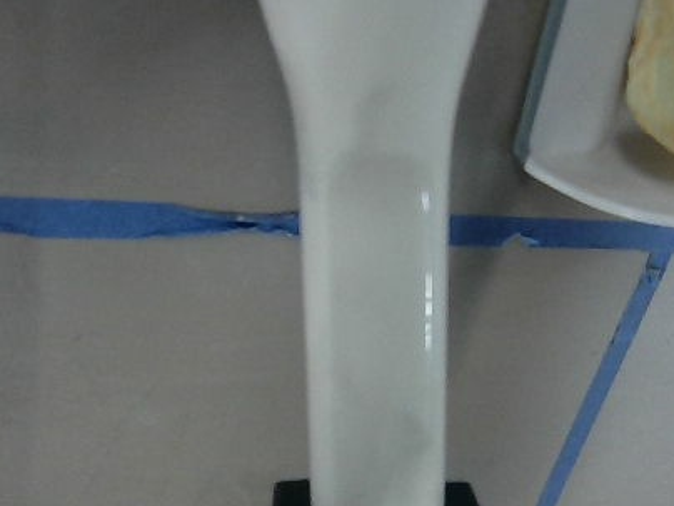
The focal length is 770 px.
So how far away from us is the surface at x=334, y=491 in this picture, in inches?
5.2 in
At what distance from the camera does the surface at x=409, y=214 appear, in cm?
12.0 cm
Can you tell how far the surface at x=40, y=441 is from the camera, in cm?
20.2 cm
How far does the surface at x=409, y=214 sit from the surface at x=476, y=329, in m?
0.130 m
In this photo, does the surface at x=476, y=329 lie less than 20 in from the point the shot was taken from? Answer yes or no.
Yes
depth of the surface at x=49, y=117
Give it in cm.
16.3 cm
